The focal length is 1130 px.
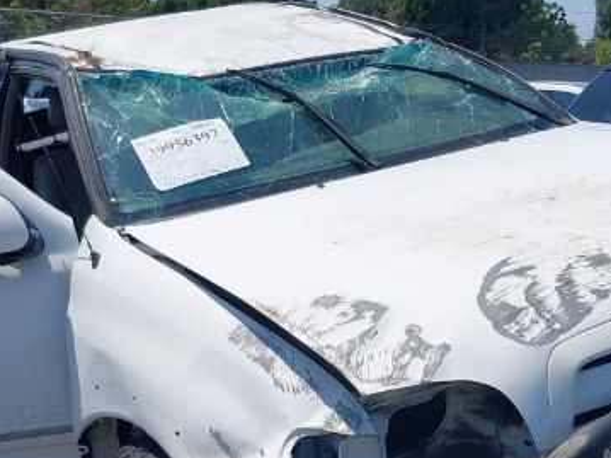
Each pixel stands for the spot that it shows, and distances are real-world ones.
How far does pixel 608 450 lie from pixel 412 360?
46cm

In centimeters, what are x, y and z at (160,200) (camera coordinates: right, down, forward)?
(-44, -9, 346)

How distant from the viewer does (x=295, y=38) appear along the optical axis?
442cm

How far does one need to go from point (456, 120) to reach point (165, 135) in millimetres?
1095

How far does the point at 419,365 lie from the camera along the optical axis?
2.38m

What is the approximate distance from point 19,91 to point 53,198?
0.51 m

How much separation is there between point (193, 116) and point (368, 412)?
5.28 ft

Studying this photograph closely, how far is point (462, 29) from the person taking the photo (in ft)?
117

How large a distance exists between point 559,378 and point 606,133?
188 centimetres

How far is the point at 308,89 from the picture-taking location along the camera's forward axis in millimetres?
4026

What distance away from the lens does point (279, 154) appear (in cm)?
371

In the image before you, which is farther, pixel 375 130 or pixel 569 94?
pixel 569 94

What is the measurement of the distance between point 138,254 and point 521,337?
4.03 feet

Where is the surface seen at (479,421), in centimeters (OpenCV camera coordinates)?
(39, 44, 255)

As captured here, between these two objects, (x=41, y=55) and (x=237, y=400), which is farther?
(x=41, y=55)

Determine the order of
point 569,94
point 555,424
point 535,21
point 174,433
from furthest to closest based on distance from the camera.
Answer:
point 535,21
point 569,94
point 174,433
point 555,424

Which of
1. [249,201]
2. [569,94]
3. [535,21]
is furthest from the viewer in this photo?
[535,21]

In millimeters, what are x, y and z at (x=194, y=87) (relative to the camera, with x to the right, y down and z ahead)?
(-380, -480, 3902)

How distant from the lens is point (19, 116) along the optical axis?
4647 mm

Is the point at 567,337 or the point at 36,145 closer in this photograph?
the point at 567,337

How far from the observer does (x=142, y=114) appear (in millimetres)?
3761

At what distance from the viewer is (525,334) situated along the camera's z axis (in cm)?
238

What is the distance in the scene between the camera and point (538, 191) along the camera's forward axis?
10.5 feet
